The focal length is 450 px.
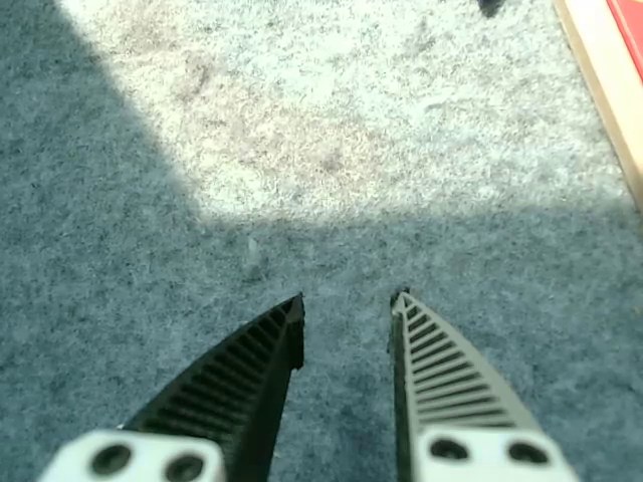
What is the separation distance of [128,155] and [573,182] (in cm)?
16.1

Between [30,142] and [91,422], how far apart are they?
0.121m

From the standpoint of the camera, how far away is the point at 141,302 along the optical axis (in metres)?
0.167

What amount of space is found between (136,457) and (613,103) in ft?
0.500

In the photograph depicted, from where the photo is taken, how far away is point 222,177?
168 millimetres

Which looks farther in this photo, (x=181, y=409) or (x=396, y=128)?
(x=396, y=128)

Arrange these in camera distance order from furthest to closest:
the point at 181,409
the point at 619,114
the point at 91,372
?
the point at 91,372 > the point at 619,114 > the point at 181,409

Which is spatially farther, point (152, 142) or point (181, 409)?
point (152, 142)

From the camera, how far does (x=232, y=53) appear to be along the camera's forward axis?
0.588 ft

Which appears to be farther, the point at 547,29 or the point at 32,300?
the point at 32,300

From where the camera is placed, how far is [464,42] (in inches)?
6.20

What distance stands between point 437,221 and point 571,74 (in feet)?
0.208

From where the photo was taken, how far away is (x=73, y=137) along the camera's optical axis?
0.628 feet

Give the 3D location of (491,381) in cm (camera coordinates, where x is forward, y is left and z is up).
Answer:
(8.7, -3.2, -2.7)

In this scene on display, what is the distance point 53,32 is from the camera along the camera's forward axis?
0.204 m

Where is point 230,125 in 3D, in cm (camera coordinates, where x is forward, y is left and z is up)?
(17.2, 3.5, 4.4)

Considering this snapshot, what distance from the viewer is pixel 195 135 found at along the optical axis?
175 millimetres

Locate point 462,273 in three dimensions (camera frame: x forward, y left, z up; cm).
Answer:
(14.3, -4.4, -1.0)

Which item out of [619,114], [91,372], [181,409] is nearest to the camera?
[181,409]

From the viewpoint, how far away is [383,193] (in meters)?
0.154

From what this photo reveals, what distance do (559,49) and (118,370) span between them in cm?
18.7

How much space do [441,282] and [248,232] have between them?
68 mm

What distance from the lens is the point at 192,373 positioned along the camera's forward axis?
9.7cm
